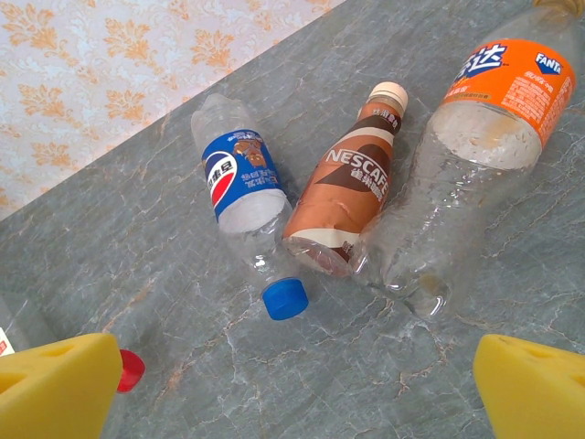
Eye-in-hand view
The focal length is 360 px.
* **closer: the brown bottle @ (352,187) or the blue-label bottle @ (239,178):** the brown bottle
* **the orange-label bottle @ (503,87) depth estimate:** 20.6 cm
* **distance from the blue-label bottle @ (239,178) to the orange-label bottle @ (503,87):** 19.3 cm
* **extra depth of the point at (262,65) over the point at (247,338):** 14.7 cm
* **the brown bottle @ (352,187) → the point at (131,128) length:** 39.2 cm
* **estimated depth of the point at (485,188):** 20.4 cm
* **Euclidean distance the point at (485,188) to the point at (299,326):** 16.3 cm
